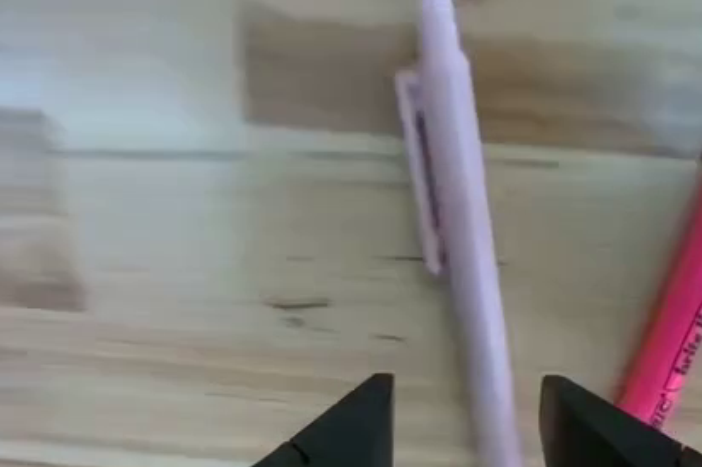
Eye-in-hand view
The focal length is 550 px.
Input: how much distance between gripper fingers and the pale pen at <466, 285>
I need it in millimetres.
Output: The pale pen at <466, 285> is 24 mm away.
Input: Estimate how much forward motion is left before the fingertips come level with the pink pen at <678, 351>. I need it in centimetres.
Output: 0.7 cm.
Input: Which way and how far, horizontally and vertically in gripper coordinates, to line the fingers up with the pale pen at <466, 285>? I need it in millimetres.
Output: The gripper should go 2 mm left and 20 mm up.
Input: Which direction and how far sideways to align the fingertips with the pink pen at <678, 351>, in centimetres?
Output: About 4.2 cm right.
